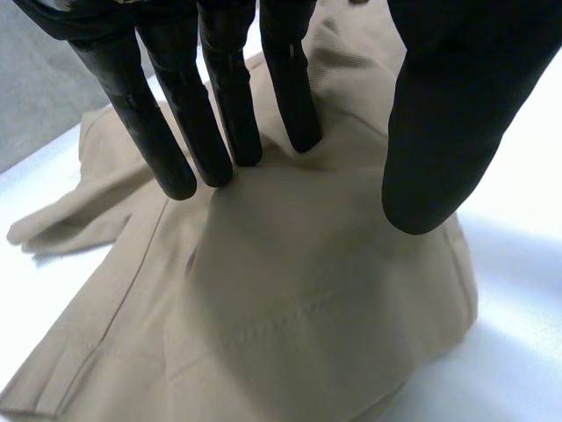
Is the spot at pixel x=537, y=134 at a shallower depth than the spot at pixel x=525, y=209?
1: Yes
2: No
2
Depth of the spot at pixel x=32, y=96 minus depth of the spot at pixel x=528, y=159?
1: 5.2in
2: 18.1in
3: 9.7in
2
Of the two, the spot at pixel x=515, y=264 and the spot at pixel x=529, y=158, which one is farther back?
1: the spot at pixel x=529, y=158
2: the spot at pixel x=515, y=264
1
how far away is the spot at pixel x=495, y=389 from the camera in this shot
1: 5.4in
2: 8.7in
1
